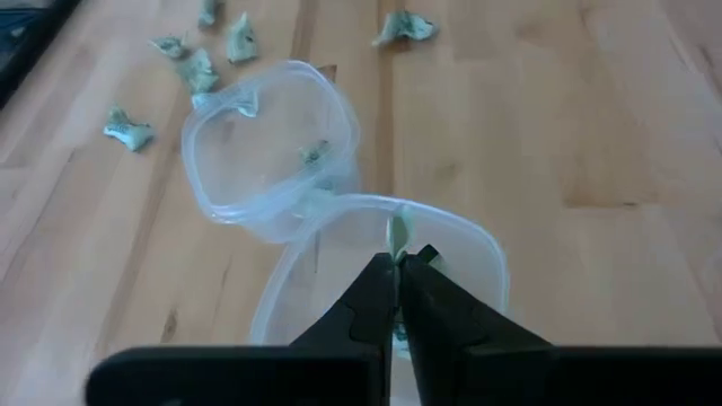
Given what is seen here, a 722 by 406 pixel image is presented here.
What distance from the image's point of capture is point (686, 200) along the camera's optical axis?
0.567 feet

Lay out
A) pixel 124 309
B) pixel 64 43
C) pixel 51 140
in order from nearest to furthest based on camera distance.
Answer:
1. pixel 124 309
2. pixel 51 140
3. pixel 64 43

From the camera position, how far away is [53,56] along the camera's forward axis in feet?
1.31

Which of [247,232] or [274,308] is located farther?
[247,232]

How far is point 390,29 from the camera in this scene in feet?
0.92

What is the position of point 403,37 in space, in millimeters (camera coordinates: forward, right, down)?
(281, 30, -131)

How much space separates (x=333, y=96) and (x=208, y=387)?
0.814ft

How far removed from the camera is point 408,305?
8.9cm

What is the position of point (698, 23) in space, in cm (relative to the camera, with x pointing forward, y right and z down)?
(22.3, 20.6, -11.3)

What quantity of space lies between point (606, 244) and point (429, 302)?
5.53 inches

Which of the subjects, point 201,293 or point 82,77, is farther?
point 82,77

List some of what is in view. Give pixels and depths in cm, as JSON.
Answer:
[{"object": "tubs", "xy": [271, 152], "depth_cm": 25.2}]

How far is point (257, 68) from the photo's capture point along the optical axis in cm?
30.4

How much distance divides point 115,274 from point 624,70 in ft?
1.12

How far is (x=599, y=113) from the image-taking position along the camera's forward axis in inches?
8.18

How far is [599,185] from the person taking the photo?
187 millimetres

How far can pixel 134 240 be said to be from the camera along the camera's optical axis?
24.1 centimetres

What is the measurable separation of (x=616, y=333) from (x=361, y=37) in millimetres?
260
